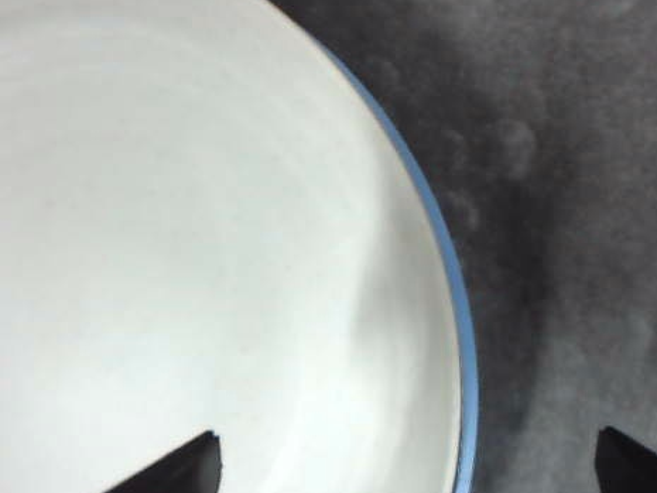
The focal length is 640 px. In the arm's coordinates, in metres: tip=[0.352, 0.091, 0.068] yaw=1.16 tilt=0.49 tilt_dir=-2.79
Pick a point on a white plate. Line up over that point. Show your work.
White plate: at (199, 239)
Where the gripper would land: (436, 432)
Gap right in the image ≈ -0.073 m
Gap up in the image ≈ 0.045 m
Image right, in the arm's axes = (cos(yaw), sin(yaw)) = (cos(1.16), sin(1.16)) = (0.399, 0.917)
Image up, in the arm's axes = (-sin(yaw), cos(yaw)) = (-0.917, 0.399)
Move = gap right × image right + gap up × image up = -0.073 × (0.399, 0.917) + 0.045 × (-0.917, 0.399) = (-0.070, -0.049) m
Target = tip + move = (0.352, 0.091) + (-0.070, -0.049) = (0.282, 0.042) m
Length of the move = √((-0.070)² + (-0.049)²) = 0.085 m
Lined up before moving (within 0.02 m)? 0.085 ≥ 0.02, so no
